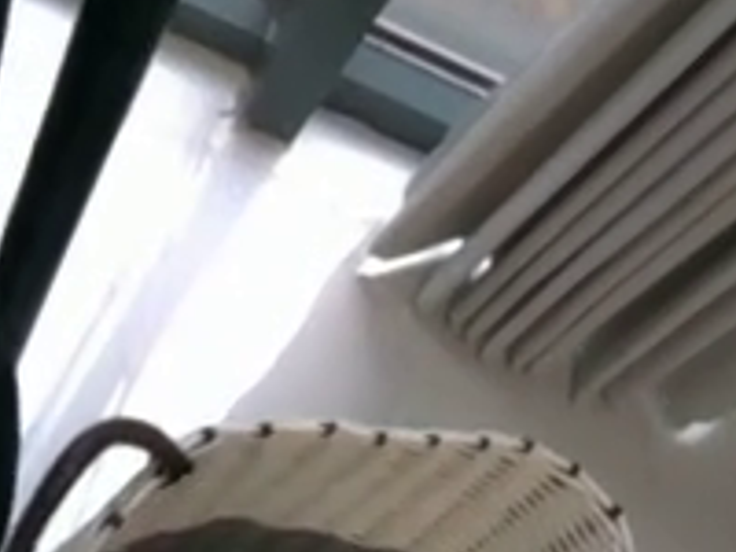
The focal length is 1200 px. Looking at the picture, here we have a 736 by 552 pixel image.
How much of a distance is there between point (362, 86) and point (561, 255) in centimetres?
27.2

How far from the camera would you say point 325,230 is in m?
1.225

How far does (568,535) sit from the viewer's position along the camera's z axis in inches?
29.22

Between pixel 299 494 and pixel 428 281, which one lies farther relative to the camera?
pixel 428 281

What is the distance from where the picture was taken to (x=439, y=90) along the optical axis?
1264 millimetres

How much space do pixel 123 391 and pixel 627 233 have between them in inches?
18.85

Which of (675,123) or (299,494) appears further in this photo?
(675,123)

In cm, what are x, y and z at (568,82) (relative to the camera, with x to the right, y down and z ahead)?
(17.2, -16.6, 104.1)

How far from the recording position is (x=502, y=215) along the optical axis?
3.745ft

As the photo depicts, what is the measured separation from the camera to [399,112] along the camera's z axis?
1.250m

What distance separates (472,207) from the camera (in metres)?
1.168

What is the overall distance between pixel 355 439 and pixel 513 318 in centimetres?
53.2

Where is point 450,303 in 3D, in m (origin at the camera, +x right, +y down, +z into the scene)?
(0.085, 0.028, 1.235)

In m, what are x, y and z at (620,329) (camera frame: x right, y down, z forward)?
(0.252, 0.054, 1.212)

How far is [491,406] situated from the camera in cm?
123.3

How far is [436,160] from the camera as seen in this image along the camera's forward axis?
118.0 cm

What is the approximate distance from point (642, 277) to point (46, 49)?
2.045 feet

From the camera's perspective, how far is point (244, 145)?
1237 millimetres

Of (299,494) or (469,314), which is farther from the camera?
(469,314)

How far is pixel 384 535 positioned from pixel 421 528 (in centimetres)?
2.7

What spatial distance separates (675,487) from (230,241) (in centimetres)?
54.5
